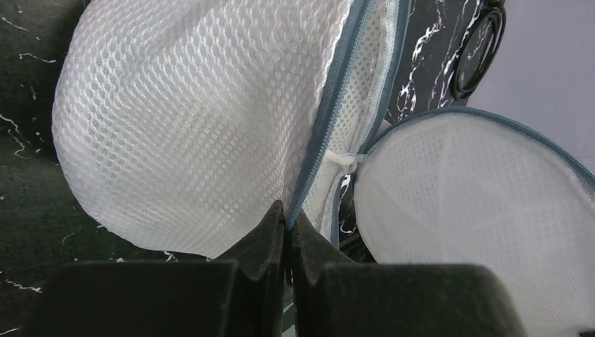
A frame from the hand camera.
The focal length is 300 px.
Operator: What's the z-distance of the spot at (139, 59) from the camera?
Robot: 5.5 inches
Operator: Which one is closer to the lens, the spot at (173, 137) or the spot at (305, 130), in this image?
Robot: the spot at (305, 130)
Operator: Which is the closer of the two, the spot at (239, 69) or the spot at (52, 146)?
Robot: the spot at (239, 69)
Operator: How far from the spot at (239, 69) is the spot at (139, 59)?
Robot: 1.9 inches
